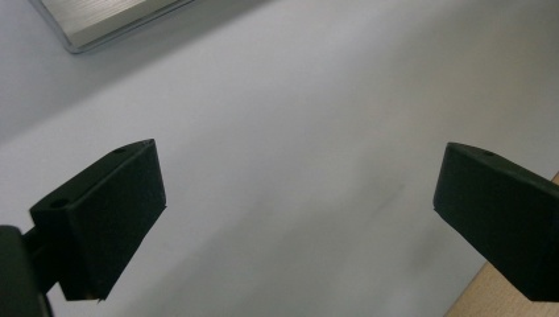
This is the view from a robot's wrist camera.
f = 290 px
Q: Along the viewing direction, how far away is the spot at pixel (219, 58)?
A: 7.5 inches
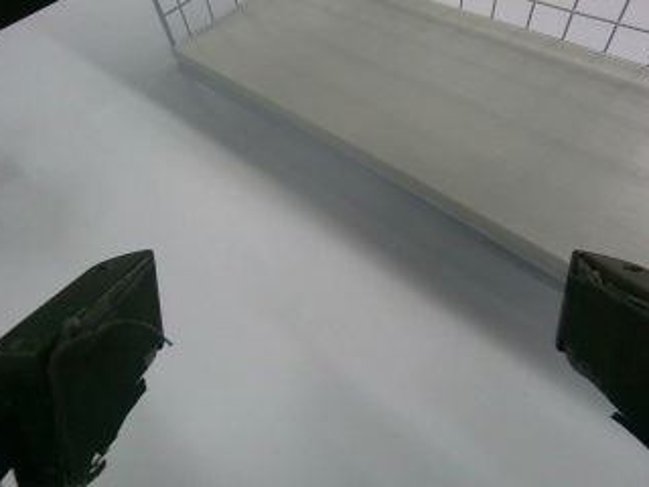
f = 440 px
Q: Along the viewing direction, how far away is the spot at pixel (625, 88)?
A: 9.9 inches
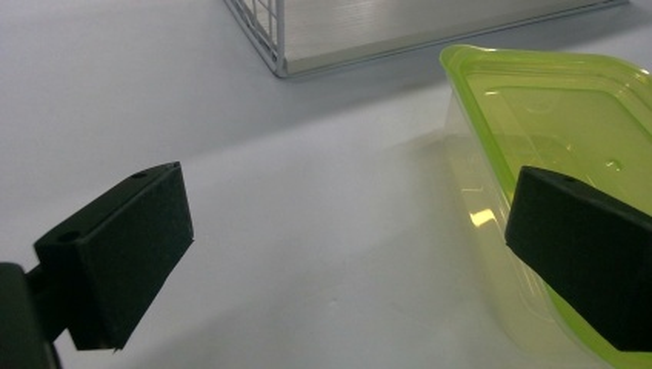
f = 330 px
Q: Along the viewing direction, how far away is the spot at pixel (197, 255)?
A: 5.7 inches
